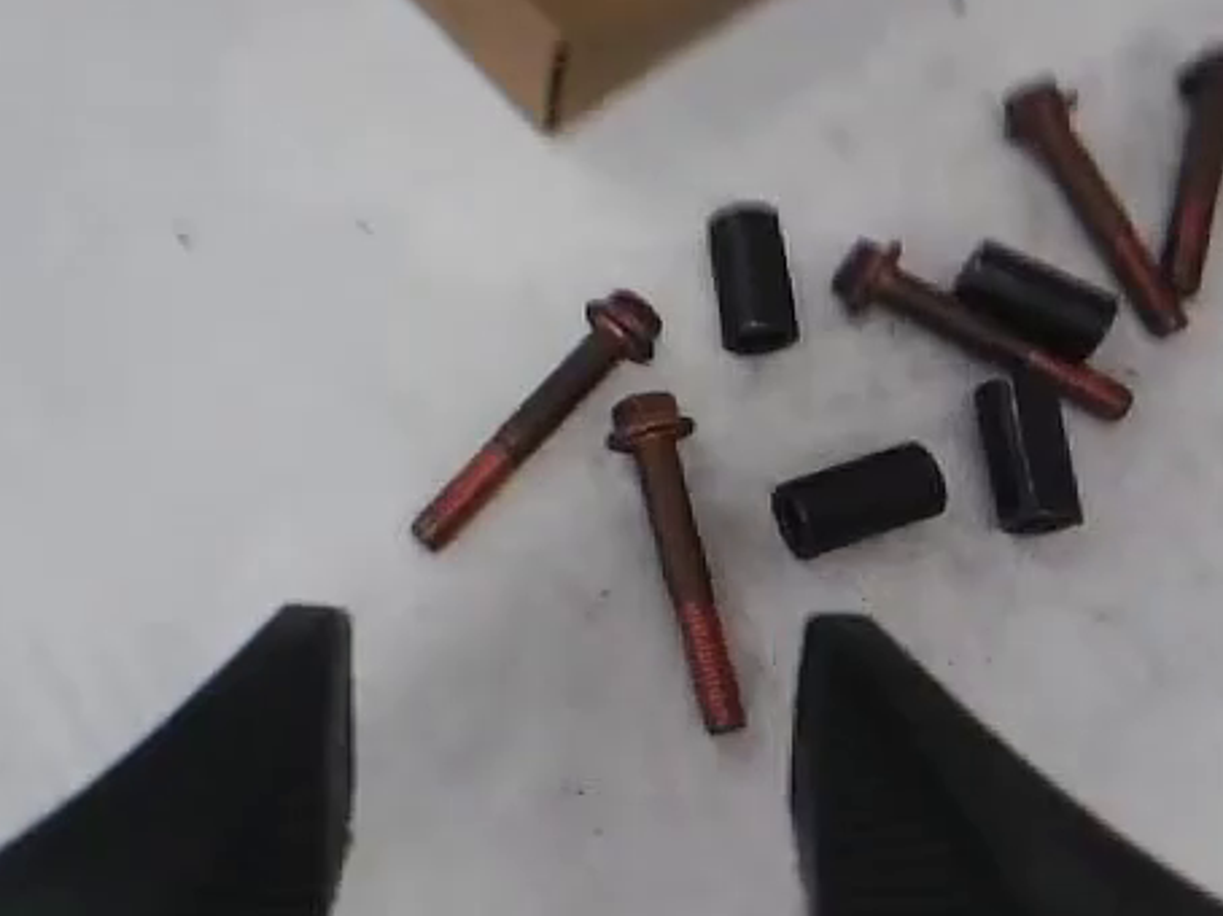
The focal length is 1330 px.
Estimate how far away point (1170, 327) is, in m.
0.330
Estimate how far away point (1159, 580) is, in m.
0.308
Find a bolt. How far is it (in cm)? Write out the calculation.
Location: (674, 553)
Endpoints: (644, 393), (706, 730)
Span in pixels = √((706 - 644)² + (730 - 393)²) = 343 px
True span ≈ 7.3 cm
Distance = focal length × true span / span in pixels = 1330 × 7.3 / 343 = 28.3 cm
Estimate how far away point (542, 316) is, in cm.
32.5
